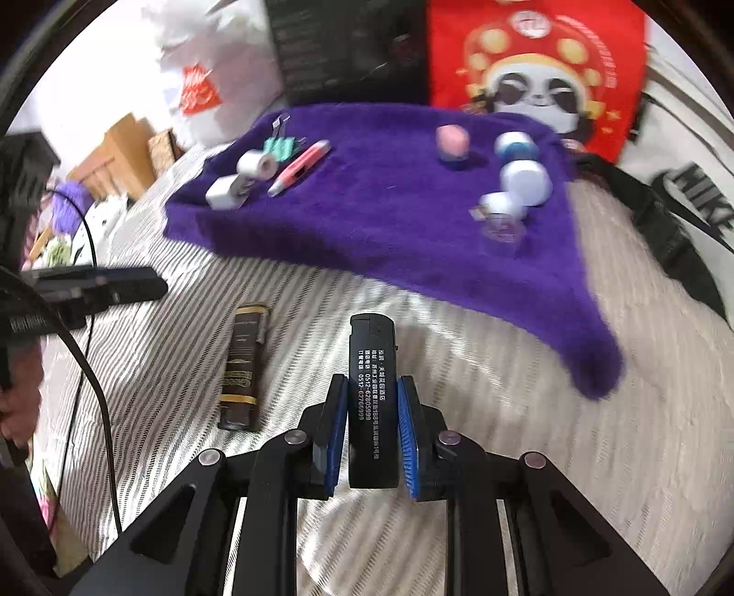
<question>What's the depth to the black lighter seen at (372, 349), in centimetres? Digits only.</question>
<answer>12.5</answer>
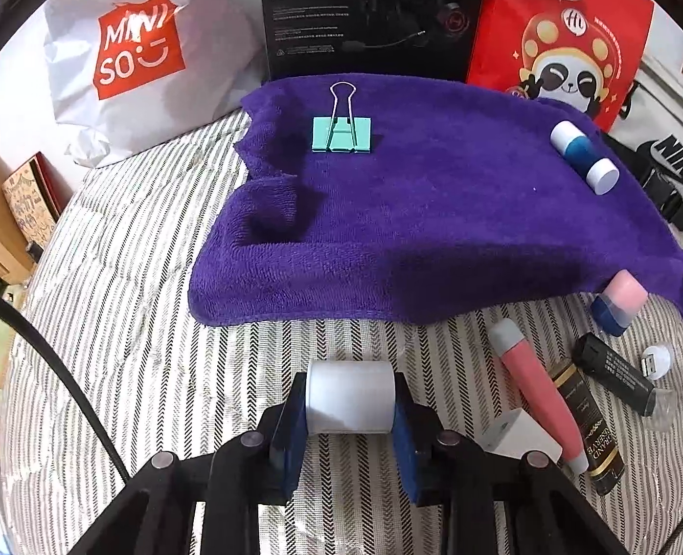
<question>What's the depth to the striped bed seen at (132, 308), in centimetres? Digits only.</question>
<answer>14.5</answer>
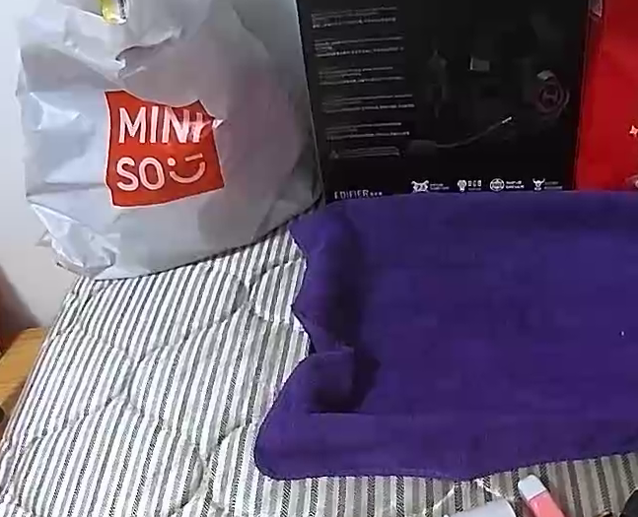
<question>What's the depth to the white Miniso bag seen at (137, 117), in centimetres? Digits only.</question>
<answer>40.6</answer>
